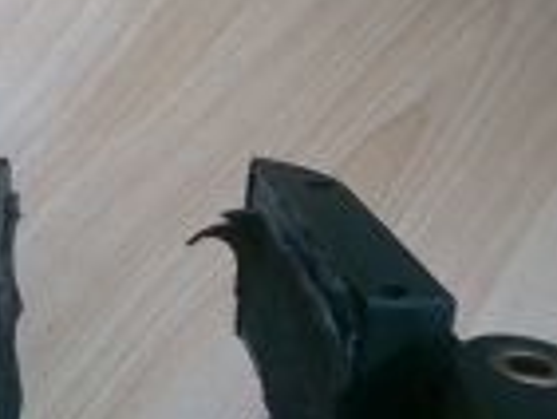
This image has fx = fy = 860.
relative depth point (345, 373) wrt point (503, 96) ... -0.169 meters
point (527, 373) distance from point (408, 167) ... 0.151 meters
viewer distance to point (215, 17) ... 0.228 meters
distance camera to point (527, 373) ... 0.080 meters
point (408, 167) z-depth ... 0.229 meters
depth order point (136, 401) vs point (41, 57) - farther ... Point (41, 57)
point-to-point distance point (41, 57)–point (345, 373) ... 0.146 meters
